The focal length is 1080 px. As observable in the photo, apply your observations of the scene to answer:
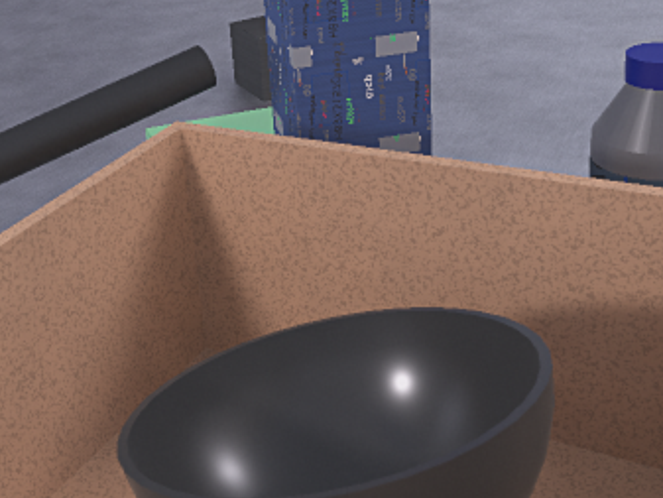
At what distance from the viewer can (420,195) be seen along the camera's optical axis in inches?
17.38

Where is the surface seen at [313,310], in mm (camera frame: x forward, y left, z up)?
(494, 8, -27)

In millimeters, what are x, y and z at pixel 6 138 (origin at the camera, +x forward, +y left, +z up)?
(467, 145, 49)

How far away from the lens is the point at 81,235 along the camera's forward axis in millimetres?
429

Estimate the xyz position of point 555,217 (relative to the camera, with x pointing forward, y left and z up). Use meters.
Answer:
(0.419, -0.083, 0.012)

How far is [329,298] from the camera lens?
19.16 inches

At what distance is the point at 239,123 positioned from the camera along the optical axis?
0.640m

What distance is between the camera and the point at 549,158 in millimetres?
725

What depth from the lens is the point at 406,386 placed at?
359 millimetres

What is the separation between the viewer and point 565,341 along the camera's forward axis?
1.452 feet

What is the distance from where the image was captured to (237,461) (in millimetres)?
348

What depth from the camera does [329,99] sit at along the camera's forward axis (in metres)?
0.529
